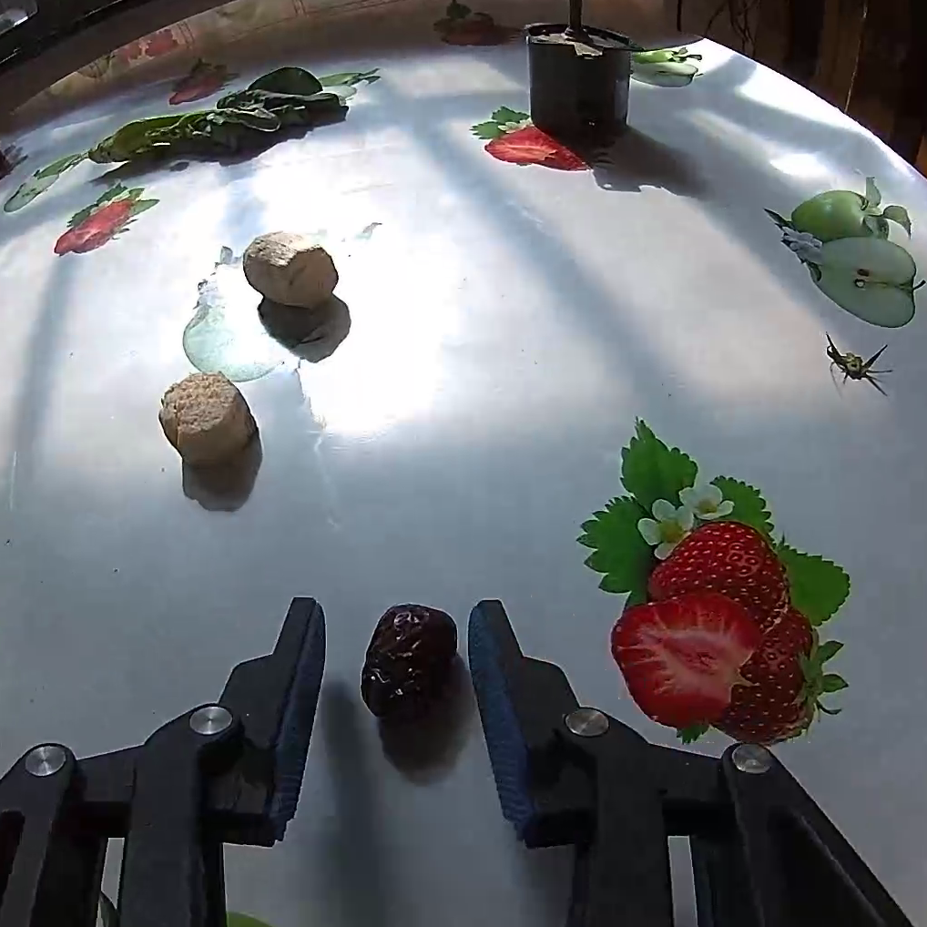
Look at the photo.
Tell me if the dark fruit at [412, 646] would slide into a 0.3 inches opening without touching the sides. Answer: nope
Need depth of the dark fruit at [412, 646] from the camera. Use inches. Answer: 4.5 inches
